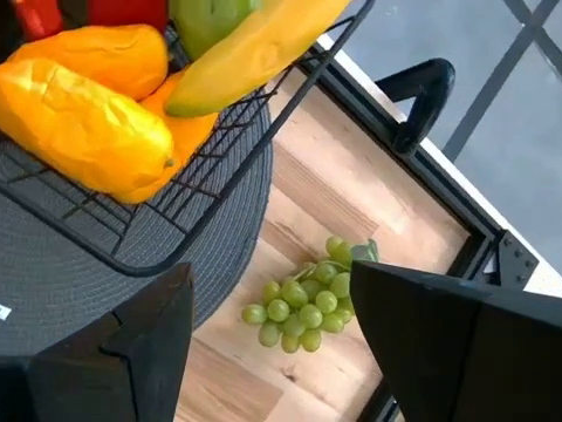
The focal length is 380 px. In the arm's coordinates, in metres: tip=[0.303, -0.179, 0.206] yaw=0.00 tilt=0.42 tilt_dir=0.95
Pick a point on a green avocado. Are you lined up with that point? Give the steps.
Green avocado: pixel (206, 18)
Where the gripper would land: (186, 228)
Error right in the picture ~ 0.004 m
Error up in the picture ~ 0.141 m
Picture right, in the arm's axes = (cos(yaw), sin(yaw)) = (cos(0.00), sin(0.00)) = (1.000, 0.000)
Picture up, in the arm's axes = (-sin(yaw), cos(yaw)) = (0.000, 1.000)
Move = error right * picture right + error up * picture up = 0.004 * (1.000, 0.000) + 0.141 * (0.000, 1.000) = (0.004, 0.141) m
Goal = tip + move = (0.303, -0.179) + (0.004, 0.141) = (0.307, -0.038) m
Length of the move = sqrt(0.004**2 + 0.141**2) = 0.141 m
Lined up (within 0.02 m)? 0.141 >= 0.02, so no
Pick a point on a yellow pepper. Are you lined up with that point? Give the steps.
Yellow pepper: pixel (74, 122)
Where the gripper would land: (186, 228)
Error right in the picture ~ -0.072 m
Error up in the picture ~ 0.064 m
Picture right, in the arm's axes = (cos(yaw), sin(yaw)) = (cos(0.00), sin(0.00)) = (1.000, 0.000)
Picture up, in the arm's axes = (-sin(yaw), cos(yaw)) = (0.000, 1.000)
Move = error right * picture right + error up * picture up = -0.072 * (1.000, 0.000) + 0.064 * (0.000, 1.000) = (-0.072, 0.064) m
Goal = tip + move = (0.303, -0.179) + (-0.072, 0.064) = (0.231, -0.115) m
Length of the move = sqrt((-0.072)**2 + 0.064**2) = 0.096 m
Lined up (within 0.02 m)? 0.096 >= 0.02, so no
